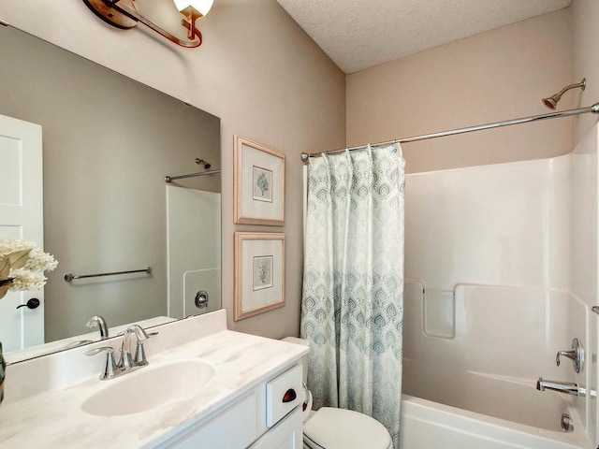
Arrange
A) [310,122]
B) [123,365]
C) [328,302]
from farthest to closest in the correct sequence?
[310,122], [328,302], [123,365]

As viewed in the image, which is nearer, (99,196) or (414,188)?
(99,196)

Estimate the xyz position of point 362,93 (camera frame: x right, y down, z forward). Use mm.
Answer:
(556, -1156, 2732)

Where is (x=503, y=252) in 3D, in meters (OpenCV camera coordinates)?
(1.34, 0.18, 2.04)

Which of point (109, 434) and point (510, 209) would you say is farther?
point (510, 209)

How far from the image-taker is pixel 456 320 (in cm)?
215

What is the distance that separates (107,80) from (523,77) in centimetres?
247

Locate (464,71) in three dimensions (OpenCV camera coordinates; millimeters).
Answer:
(1223, -1133, 2301)

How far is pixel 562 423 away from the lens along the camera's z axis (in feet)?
5.35

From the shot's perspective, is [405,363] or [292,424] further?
[405,363]

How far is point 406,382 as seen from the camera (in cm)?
226

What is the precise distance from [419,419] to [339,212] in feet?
3.76

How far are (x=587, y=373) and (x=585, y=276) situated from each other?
43 cm

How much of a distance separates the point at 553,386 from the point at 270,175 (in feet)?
5.50

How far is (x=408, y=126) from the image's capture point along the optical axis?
8.27 ft

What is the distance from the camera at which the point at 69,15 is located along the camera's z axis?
0.95 meters

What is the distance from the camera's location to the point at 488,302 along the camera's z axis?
2.06m

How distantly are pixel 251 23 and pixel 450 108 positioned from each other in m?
1.57

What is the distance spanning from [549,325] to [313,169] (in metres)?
1.73

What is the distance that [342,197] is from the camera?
183cm

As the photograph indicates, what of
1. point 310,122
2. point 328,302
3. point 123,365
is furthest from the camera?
point 310,122

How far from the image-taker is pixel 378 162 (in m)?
1.72

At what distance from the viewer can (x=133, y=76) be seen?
1113mm
